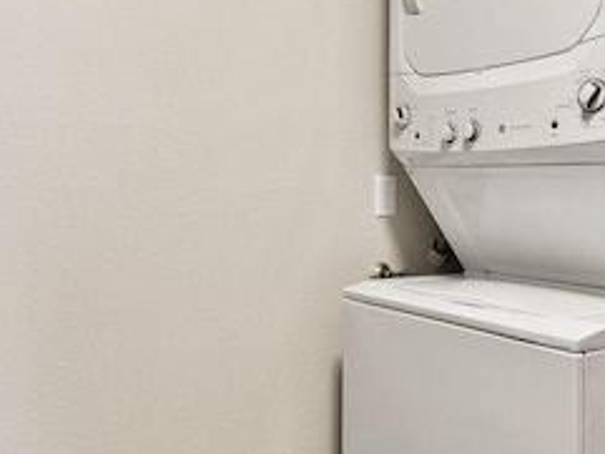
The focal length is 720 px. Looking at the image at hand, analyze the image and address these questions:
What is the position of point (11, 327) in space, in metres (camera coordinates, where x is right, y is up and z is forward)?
(-0.64, -0.21, 1.60)

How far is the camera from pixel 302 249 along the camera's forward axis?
6.46 feet

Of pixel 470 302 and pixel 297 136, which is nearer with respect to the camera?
pixel 470 302

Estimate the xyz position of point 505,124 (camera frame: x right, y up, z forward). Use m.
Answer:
(0.45, 0.23, 1.56)

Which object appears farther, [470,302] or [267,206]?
[267,206]

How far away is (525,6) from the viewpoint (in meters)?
1.50

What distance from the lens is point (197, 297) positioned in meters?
1.82

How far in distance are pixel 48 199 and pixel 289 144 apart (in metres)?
0.64

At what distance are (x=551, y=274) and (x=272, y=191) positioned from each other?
0.74 m

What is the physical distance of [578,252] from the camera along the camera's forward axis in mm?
1646

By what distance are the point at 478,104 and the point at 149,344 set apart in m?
0.97

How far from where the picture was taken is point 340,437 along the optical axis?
2063 mm

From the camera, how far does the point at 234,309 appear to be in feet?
6.15

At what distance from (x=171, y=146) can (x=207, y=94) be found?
165 mm

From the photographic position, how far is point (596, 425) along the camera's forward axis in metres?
1.29

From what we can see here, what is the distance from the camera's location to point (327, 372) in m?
2.03

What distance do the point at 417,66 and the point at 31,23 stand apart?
36.7 inches

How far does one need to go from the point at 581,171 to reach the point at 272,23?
883 mm

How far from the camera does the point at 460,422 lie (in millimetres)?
1530

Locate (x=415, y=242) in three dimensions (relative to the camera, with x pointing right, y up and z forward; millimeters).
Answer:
(345, -39, 2181)

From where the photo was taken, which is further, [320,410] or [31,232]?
[320,410]
